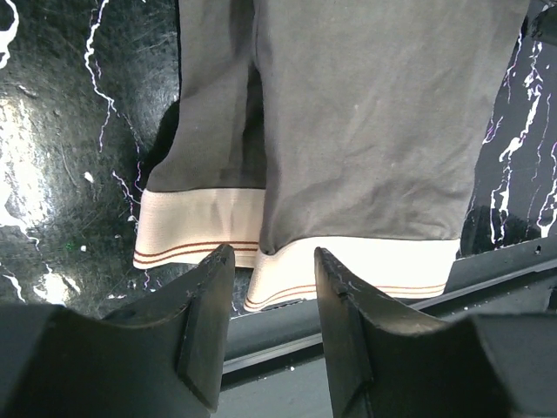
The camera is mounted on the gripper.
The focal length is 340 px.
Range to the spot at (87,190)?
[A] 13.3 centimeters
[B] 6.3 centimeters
A
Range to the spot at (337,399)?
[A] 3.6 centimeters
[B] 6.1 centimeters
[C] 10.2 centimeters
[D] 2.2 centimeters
C
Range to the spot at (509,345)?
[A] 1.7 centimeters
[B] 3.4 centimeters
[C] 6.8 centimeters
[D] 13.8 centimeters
B
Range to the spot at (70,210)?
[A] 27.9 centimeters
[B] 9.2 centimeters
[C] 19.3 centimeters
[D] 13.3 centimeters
D
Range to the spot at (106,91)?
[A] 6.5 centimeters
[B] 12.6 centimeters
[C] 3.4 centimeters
B
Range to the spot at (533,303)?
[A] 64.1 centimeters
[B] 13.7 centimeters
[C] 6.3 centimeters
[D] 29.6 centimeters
D
